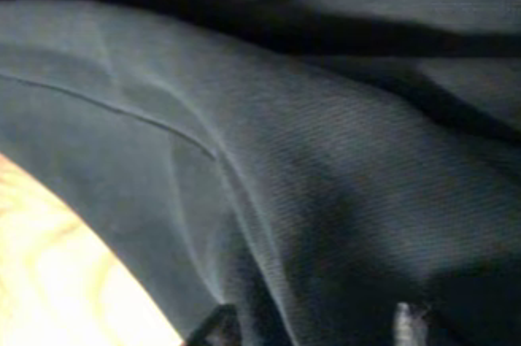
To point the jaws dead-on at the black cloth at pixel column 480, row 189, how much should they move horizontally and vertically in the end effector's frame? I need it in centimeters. Right: 2.9 cm, then up: 2.7 cm
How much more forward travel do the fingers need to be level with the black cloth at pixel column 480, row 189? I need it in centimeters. Around 1.0 cm
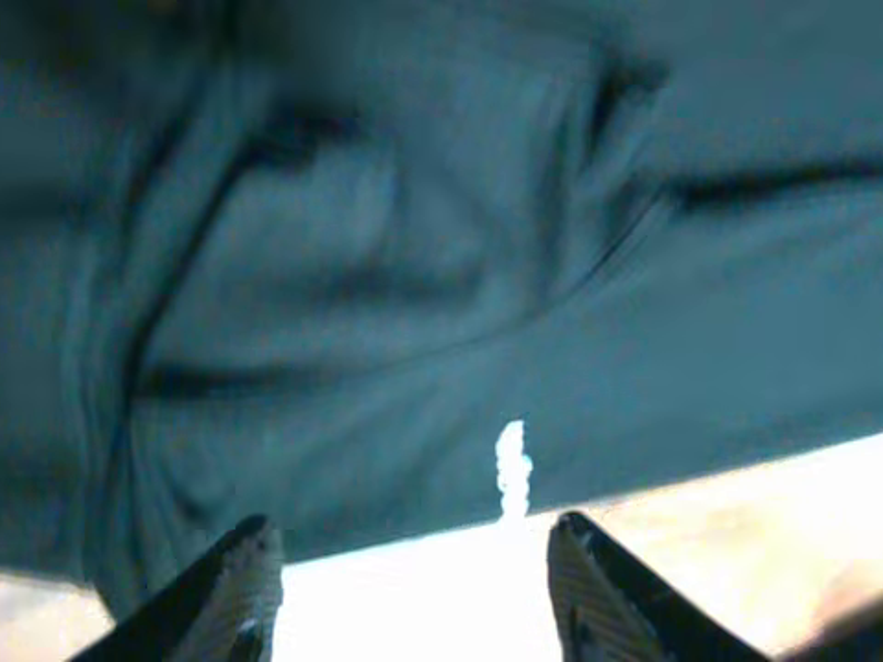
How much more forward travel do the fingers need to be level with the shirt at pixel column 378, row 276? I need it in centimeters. Around 12.5 cm
